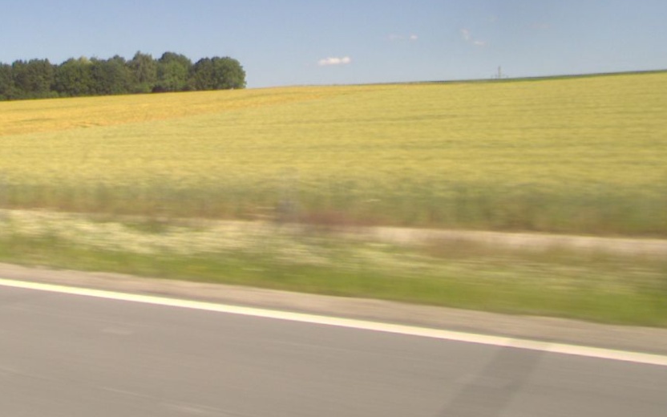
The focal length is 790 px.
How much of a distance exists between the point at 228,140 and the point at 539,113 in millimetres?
26569

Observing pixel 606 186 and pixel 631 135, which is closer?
pixel 606 186

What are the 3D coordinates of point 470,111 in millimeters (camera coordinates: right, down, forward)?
(11259, -8026, 70680)

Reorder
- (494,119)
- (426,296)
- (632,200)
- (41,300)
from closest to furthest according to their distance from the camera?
(41,300), (426,296), (632,200), (494,119)

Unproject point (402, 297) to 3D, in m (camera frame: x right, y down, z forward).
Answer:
(0.72, 0.97, 9.40)

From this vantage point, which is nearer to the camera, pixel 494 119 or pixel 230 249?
pixel 230 249

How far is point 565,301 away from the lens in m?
9.42

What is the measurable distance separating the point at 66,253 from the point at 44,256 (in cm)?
113

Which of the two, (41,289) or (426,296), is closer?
(41,289)

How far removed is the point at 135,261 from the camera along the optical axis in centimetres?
1121

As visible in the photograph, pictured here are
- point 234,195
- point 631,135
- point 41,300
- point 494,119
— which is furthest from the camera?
point 494,119

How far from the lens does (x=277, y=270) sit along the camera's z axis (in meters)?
10.7

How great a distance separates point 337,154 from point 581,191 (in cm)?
1493

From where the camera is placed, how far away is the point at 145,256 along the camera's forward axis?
11.2 metres

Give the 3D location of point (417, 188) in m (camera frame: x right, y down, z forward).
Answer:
(2.37, -0.59, 24.45)

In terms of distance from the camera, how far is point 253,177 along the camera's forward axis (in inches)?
1050

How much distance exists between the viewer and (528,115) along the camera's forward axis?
62.8 m

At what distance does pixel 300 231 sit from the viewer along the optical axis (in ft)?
36.0

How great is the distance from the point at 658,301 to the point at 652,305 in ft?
0.21

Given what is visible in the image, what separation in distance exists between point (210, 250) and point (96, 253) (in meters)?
2.10

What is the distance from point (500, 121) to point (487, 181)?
35.1m

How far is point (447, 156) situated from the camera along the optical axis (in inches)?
1316

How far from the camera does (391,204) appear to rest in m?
24.4
